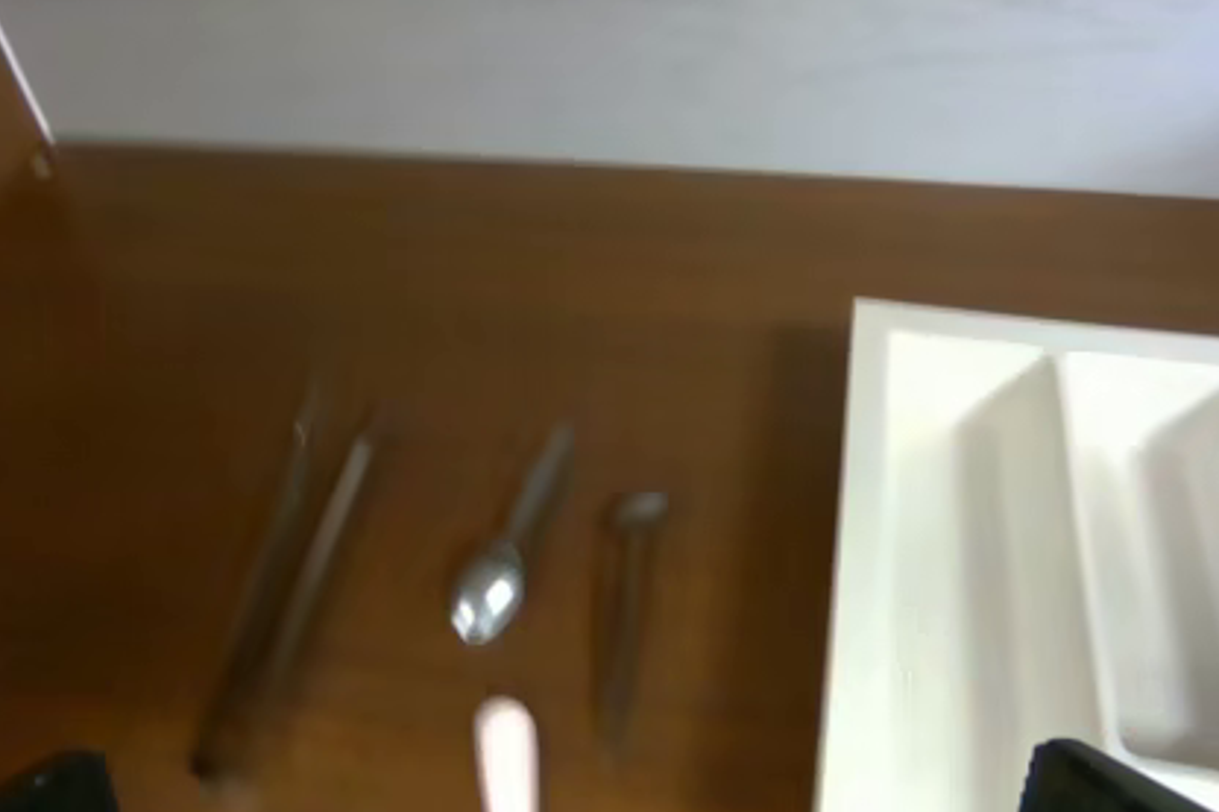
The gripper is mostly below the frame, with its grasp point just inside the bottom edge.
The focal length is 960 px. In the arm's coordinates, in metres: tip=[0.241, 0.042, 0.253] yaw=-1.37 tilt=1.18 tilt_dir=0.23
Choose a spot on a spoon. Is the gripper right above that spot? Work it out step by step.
Spoon: at (487, 602)
Going straight down, the gripper lands: below the picture
Error right in the picture ≈ -0.053 m
Error up in the picture ≈ 0.188 m
Picture right, in the arm's axes = (cos(yaw), sin(yaw)) = (cos(-1.37), sin(-1.37)) = (0.199, -0.980)
Picture up, in the arm's axes = (-sin(yaw), cos(yaw)) = (0.980, 0.199)
Move = error right × picture right + error up × picture up = -0.053 × (0.199, -0.980) + 0.188 × (0.980, 0.199) = (0.174, 0.089) m
Goal = tip + move = (0.241, 0.042) + (0.174, 0.089) = (0.415, 0.131) m
Distance to move = √(0.174² + 0.089²) = 0.195 m
Lined up (within 0.02 m)? 0.195 ≥ 0.02, so no
